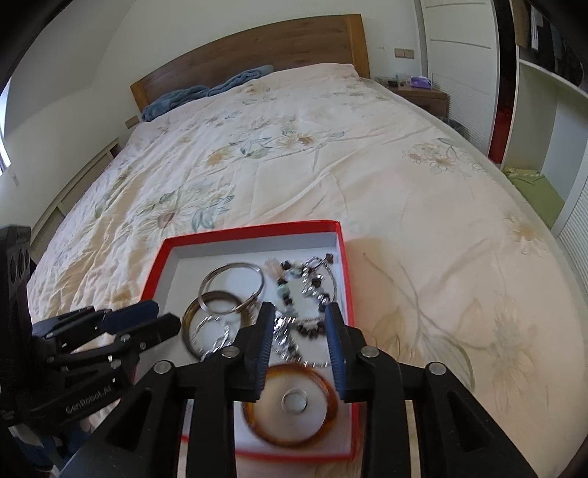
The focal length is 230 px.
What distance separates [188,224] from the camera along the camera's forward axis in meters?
0.309

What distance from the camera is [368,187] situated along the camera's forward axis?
271 millimetres

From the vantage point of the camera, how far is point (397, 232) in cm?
22.0

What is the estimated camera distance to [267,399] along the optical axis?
0.156m

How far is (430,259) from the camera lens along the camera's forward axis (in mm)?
191

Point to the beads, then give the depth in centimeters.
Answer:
(309, 290), 21.2 centimeters

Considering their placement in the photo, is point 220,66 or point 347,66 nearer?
point 347,66

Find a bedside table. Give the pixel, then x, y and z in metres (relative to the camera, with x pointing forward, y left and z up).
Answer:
(419, 96), at (1.079, -0.789, 1.014)

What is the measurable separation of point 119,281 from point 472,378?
1.476 feet

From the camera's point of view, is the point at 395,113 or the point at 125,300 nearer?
the point at 125,300

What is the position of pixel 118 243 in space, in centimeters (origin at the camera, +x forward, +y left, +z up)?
(34.7, 36.2, 1.3)

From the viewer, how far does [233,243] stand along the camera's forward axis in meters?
0.241

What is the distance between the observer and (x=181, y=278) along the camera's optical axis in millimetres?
247

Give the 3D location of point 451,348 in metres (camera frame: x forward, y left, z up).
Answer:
(0.138, -0.121, -0.078)

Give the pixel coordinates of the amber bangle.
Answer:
[254,424]

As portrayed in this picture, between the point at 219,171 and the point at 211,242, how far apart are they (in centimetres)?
22.3

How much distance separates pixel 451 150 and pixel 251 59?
5.118ft

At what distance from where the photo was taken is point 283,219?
27.2 cm

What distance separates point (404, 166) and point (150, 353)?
1.312 feet

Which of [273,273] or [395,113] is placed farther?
[395,113]
